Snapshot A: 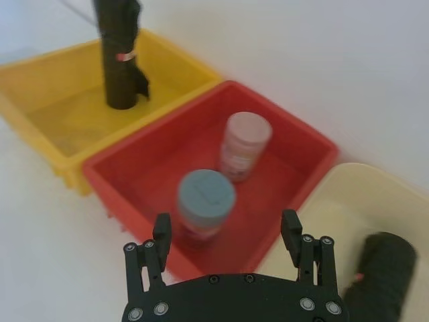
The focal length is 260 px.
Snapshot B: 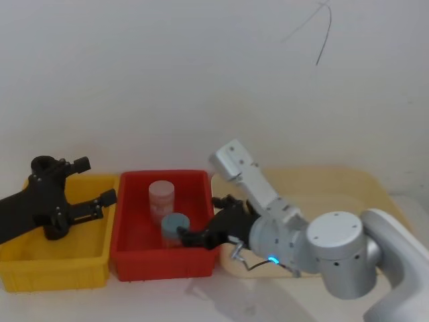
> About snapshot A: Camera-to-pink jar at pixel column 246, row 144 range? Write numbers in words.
Two hundred eighty-five millimetres
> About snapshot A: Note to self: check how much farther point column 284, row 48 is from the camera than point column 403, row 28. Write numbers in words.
Eighty-three millimetres
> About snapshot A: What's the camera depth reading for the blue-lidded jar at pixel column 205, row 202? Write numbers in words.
Two hundred twenty-two millimetres
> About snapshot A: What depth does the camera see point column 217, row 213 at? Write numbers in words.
Two hundred nineteen millimetres
